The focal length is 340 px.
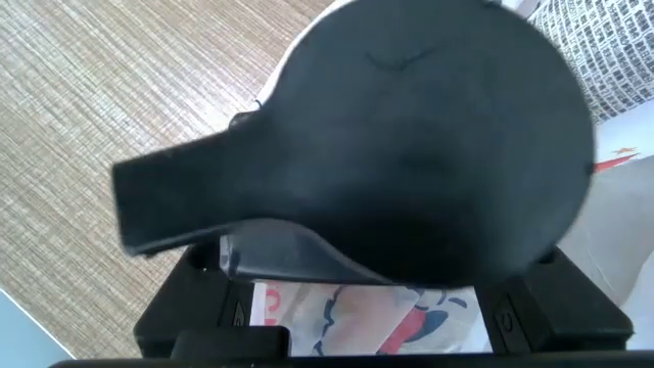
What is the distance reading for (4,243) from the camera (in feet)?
0.42

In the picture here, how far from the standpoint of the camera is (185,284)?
0.257ft

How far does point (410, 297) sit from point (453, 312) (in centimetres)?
2.4

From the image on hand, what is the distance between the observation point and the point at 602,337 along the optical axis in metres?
0.07

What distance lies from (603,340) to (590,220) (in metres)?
0.16

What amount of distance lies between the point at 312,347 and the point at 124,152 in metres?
0.12

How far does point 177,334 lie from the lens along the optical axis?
0.07m

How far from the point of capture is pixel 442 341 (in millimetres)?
159

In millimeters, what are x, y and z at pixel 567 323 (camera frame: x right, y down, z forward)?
(50, 30, 68)

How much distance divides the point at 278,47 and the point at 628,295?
23.4 cm

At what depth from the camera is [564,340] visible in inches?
2.61

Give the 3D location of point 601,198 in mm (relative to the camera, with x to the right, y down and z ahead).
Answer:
(160, 11, 190)

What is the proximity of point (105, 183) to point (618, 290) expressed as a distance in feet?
0.88

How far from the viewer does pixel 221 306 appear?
7.4cm

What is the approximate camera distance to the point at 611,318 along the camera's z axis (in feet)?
0.22

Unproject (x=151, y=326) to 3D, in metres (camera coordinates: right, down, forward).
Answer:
(-0.036, 0.031, 0.068)

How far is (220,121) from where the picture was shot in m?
0.16
